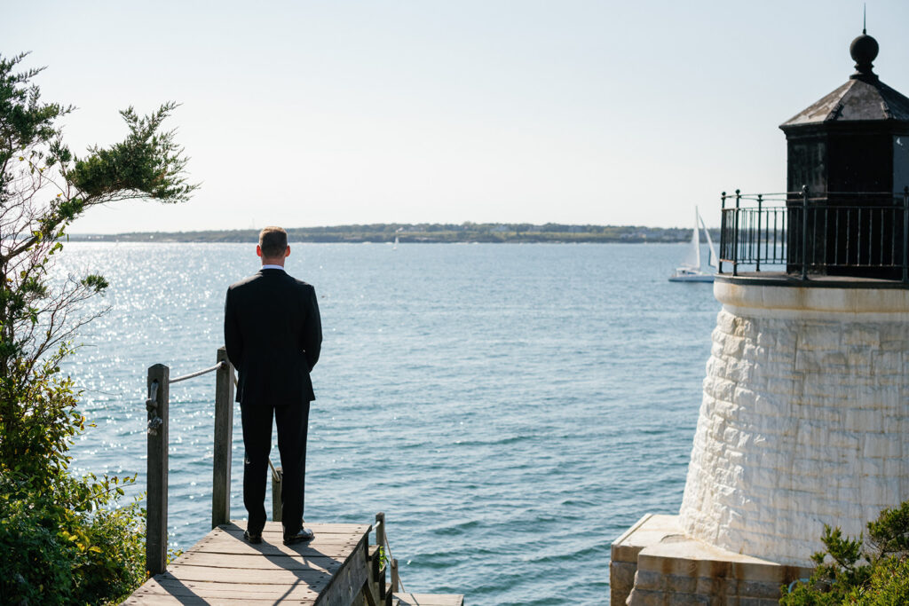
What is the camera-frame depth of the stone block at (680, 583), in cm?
993.8
